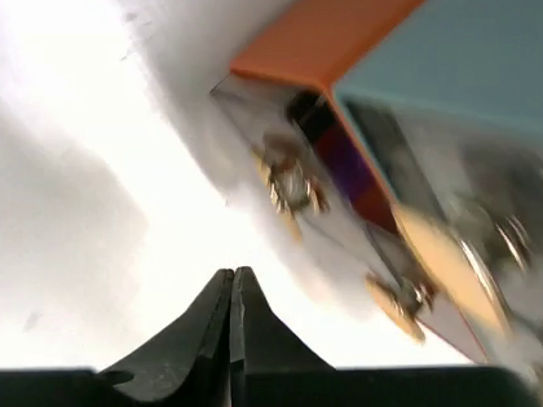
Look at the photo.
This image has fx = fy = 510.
Q: How much distance lies between the surface at 12,406 and the surface at 363,273, point to point (inches)?
A: 9.8 inches
Q: How far does the surface at 440,207 lie from the point of view of this shot (inches)?
A: 5.2 inches
Q: I want to know how far the surface at 296,115 is from the camera. I need it in inches.
A: 6.3 inches
Q: Which one is more distant from the lens: the surface at 12,406 or the surface at 257,306?
A: the surface at 257,306
Q: Estimate how far from the lens the surface at 363,273 is. I need it in inches.
A: 10.7 inches
Q: Measure how far the surface at 257,306 and the surface at 296,115 are from each other. I need it in inches.
A: 2.8 inches
